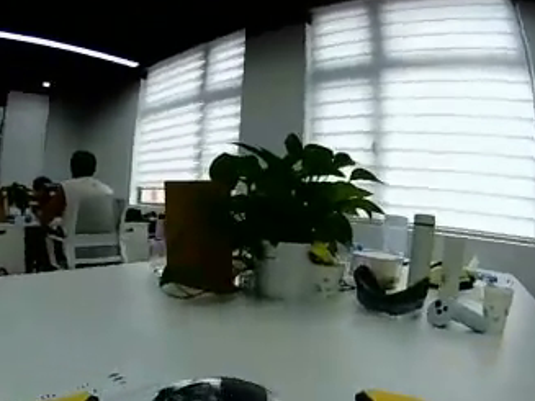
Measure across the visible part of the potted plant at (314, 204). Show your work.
True size ~ 29.9 cm
Edge pixels: (233, 233), (363, 188)
Size in pixels = sqrt((363 - 233)**2 + (233 - 188)**2) = 138 px
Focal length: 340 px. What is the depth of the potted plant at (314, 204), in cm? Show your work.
Depth = focal length * true size / size in pixels = 340 * 29.9 / 138 = 73.7 cm
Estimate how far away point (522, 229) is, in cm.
149.4
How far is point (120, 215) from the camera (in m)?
2.465
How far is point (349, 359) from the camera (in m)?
0.436
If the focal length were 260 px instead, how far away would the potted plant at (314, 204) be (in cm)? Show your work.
Depth = focal length * true size / size in pixels = 260 * 29.9 / 138 = 56.3 cm
